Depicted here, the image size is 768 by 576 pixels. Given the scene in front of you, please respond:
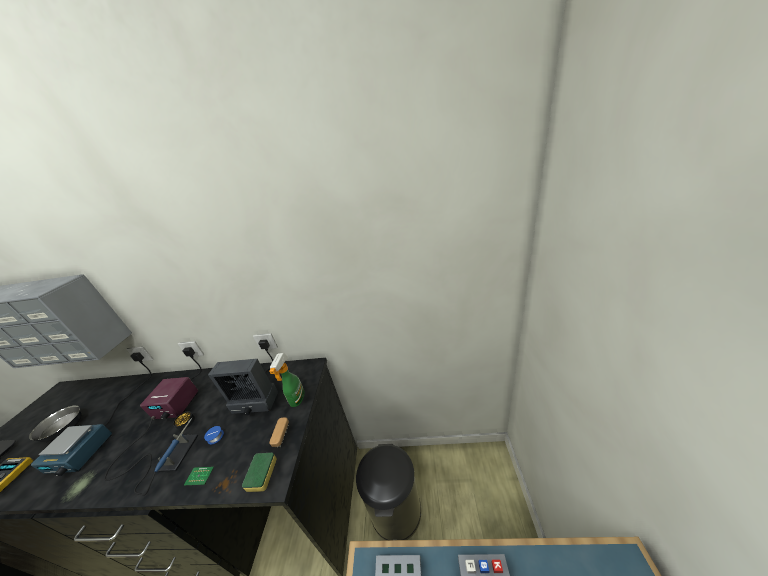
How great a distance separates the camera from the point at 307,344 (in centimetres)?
120.3

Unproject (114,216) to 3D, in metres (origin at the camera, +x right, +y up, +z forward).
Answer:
(-0.917, 0.243, 0.923)

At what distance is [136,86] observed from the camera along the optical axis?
0.73m

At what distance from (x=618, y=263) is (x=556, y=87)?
48.4cm

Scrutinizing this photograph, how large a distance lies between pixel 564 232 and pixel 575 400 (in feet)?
1.56

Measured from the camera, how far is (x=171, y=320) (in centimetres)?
115.6

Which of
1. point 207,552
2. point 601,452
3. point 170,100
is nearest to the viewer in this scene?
point 601,452

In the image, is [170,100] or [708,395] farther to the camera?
[170,100]

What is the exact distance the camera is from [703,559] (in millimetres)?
447

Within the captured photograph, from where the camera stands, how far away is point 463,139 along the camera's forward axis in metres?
0.77

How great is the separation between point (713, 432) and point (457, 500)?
4.065ft

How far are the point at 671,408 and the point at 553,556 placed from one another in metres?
0.39

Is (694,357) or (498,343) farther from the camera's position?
(498,343)

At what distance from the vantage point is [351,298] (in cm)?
106.8

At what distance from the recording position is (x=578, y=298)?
2.310 feet

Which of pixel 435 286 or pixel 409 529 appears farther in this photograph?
pixel 409 529

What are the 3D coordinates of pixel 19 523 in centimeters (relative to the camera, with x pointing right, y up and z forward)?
(-119.9, -77.5, 89.2)

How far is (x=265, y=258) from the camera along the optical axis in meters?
0.99

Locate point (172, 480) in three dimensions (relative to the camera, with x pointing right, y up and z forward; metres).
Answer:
(-0.677, -0.616, 0.868)

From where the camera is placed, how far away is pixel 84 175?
2.809ft

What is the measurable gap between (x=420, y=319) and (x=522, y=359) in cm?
46.9

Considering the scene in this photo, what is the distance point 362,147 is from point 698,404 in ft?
2.92

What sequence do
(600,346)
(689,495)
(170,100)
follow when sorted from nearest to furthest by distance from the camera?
(689,495) < (600,346) < (170,100)
